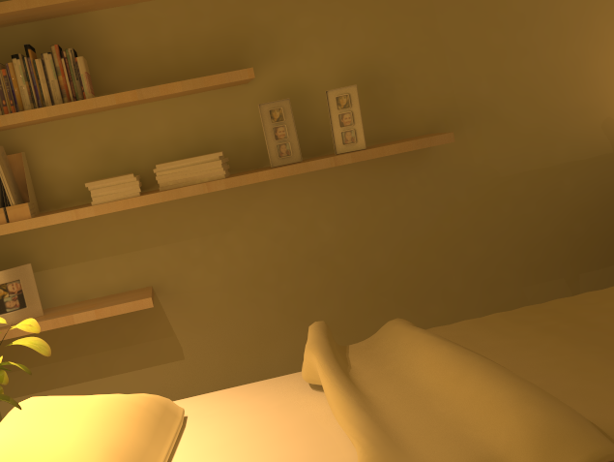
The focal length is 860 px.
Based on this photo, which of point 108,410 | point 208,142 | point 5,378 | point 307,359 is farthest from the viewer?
point 208,142

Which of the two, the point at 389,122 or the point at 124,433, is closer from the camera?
the point at 124,433

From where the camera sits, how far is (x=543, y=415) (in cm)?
168

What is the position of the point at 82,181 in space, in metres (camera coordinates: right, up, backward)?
(-0.94, 0.21, -3.60)

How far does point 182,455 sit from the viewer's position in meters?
2.10

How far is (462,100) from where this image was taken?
12.6 ft

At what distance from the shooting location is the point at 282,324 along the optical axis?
3798 millimetres

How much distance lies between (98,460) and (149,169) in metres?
2.00

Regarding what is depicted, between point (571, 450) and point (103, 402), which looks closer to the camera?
point (571, 450)

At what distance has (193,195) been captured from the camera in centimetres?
338

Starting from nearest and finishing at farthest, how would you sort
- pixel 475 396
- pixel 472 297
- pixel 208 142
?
1. pixel 475 396
2. pixel 208 142
3. pixel 472 297

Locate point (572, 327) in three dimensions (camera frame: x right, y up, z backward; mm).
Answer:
(748, -273, -2419)

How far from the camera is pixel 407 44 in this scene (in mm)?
3778

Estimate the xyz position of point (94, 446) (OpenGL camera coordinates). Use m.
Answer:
(-0.47, -0.47, -1.86)

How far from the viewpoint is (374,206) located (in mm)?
3819

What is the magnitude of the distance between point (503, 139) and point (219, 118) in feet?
4.18

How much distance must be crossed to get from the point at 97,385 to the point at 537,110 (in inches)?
90.5

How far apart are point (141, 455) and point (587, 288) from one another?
2.69m

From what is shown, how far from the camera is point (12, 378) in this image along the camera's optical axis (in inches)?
143

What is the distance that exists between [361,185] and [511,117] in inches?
29.4

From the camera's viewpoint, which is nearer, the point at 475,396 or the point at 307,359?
the point at 475,396

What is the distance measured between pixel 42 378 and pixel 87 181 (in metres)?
0.87

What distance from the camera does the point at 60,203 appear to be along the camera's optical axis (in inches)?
141
